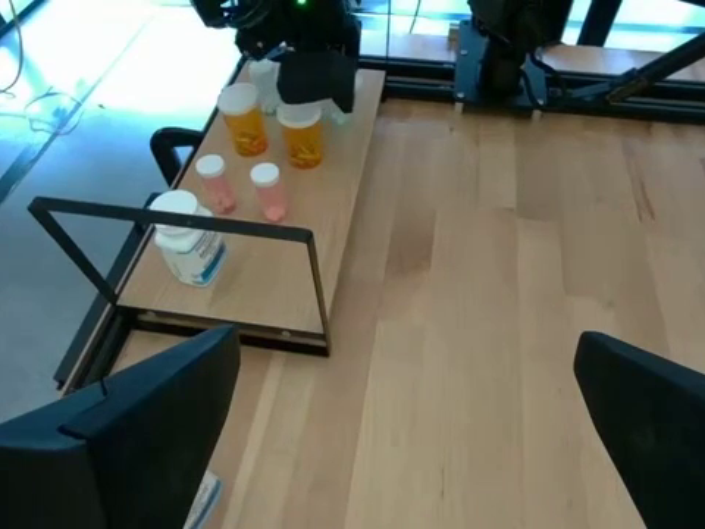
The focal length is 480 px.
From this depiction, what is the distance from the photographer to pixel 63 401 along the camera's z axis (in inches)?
2.77

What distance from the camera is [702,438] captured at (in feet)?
0.225

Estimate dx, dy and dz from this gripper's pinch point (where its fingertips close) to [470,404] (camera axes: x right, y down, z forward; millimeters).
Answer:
(93, 106, 313)

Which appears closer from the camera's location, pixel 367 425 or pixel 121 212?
pixel 121 212

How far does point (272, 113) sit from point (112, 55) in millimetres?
2129

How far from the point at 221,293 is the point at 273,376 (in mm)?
92

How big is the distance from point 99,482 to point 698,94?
823 mm

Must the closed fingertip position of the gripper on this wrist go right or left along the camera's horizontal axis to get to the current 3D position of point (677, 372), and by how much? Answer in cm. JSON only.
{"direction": "right", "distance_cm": 4.2}

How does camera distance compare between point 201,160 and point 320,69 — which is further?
point 201,160

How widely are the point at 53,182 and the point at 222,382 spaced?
2.039 m

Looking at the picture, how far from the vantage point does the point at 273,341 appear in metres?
0.461

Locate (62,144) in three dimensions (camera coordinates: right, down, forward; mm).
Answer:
(-1151, -475, 1908)

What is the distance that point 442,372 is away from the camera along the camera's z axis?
44.0 centimetres

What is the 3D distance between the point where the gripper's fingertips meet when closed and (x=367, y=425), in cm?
32.9

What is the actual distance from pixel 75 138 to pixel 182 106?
17.29 inches

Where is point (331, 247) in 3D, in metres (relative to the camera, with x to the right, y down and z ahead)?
(-0.021, -0.017, 0.473)

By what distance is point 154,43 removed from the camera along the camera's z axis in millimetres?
2323

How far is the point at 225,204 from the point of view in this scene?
19.41 inches

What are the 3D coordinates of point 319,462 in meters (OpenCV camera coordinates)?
(-0.028, 0.166, 0.398)

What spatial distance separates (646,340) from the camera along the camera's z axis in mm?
451

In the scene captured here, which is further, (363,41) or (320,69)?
(363,41)

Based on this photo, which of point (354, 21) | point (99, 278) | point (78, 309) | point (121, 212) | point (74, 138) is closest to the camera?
point (121, 212)

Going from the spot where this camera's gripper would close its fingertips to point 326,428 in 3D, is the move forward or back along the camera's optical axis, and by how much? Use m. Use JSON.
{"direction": "forward", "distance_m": 0.305}

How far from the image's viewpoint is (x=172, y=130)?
58.9 cm

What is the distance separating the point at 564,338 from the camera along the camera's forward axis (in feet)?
1.494

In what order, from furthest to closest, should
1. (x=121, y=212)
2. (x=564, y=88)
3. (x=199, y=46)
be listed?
(x=199, y=46)
(x=564, y=88)
(x=121, y=212)

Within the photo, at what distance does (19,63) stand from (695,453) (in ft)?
9.343
